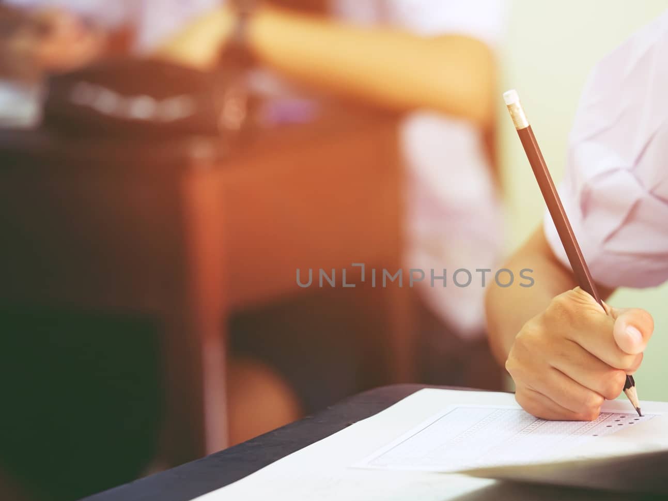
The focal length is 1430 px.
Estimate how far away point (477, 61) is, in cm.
163.9
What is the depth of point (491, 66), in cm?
161.6
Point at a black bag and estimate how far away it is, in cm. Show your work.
Pixel: (145, 100)
Edges: (46, 99), (246, 100)
Size in the image = √((246 - 46)² + (100 - 99)²) = 200 px
Physical size ≈ 21.0 cm
Distance = focal length · physical size / size in the image = 1430 · 21.0 / 200 = 150.2 cm
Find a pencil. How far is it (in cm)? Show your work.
Pixel: (560, 216)
Edges: (508, 92), (641, 412)
Size in the image = √((641 - 508)² + (412 - 92)²) = 347 px
Physical size ≈ 17.1 cm
Distance = focal length · physical size / size in the image = 1430 · 17.1 / 347 = 70.5 cm
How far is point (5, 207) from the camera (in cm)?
158.6
